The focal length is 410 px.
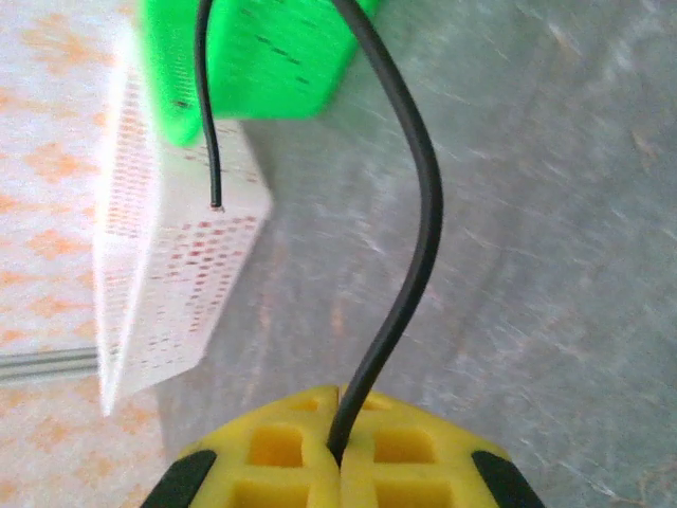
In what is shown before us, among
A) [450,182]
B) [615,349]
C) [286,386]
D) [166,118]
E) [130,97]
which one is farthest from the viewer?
[130,97]

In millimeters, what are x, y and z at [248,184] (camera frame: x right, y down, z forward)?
(-76, -53, 333)

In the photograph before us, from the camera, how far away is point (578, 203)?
0.152 metres

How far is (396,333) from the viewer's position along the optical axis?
67mm

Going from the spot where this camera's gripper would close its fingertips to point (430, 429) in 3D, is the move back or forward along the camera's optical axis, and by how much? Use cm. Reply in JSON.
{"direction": "back", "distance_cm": 2.3}

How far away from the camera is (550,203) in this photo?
160 mm

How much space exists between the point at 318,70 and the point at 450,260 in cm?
14.4

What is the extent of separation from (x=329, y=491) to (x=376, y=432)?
0.017 metres

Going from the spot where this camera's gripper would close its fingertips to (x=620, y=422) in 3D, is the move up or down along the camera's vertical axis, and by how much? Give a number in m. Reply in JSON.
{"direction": "down", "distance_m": 0.023}

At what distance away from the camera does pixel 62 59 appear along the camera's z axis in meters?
0.408

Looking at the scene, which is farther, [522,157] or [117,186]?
[117,186]

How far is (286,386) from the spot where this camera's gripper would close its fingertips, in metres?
0.253

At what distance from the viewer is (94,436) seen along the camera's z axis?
698mm

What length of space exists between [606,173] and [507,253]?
0.048 meters

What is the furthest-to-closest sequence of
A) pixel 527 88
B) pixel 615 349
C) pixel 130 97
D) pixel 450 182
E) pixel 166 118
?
pixel 130 97
pixel 166 118
pixel 450 182
pixel 527 88
pixel 615 349

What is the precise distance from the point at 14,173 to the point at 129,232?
14.5cm

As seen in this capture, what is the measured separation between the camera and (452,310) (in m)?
0.199

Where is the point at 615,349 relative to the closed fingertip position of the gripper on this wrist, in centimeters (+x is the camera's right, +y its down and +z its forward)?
(9.3, -0.1, 4.8)

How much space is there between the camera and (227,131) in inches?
14.70

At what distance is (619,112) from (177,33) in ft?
1.133

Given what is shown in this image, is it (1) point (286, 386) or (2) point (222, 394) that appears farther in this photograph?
(2) point (222, 394)

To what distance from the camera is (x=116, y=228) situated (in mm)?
563

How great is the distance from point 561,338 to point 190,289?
0.975 ft

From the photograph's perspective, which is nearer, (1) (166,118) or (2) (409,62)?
(2) (409,62)

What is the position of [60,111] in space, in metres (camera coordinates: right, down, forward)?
(-0.305, -0.150, 0.443)

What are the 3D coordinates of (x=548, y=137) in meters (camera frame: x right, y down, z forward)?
(0.081, -0.045, 0.162)

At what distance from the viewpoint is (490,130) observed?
18.4 cm
